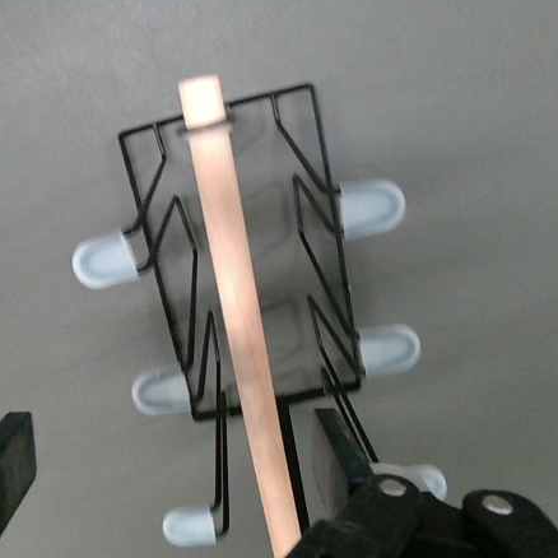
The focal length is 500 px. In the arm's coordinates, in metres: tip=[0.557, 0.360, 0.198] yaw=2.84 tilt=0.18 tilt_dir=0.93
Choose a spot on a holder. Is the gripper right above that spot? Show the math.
Holder: pixel (340, 280)
Spot straight below the gripper: (188, 377)
Gap right in the picture: about 0.095 m
Gap up in the picture: about -0.006 m (measured in the arm's xy plane; from this camera angle, the point appears above the landing spot)
Picture right, in the arm's axes = (cos(yaw), sin(yaw)) = (cos(2.84), sin(2.84)) = (-0.955, 0.297)
Picture up, in the arm's axes = (-sin(yaw), cos(yaw)) = (-0.297, -0.955)
Move = gap right * picture right + gap up * picture up = 0.095 * (-0.955, 0.297) + (-0.006) * (-0.297, -0.955) = (-0.089, 0.034) m
Target = tip + move = (0.557, 0.360) + (-0.089, 0.034) = (0.468, 0.394) m
Distance to move = sqrt((-0.089)^2 + 0.034^2) = 0.095 m
Lined up (within 0.02 m)? 0.095 >= 0.02, so no
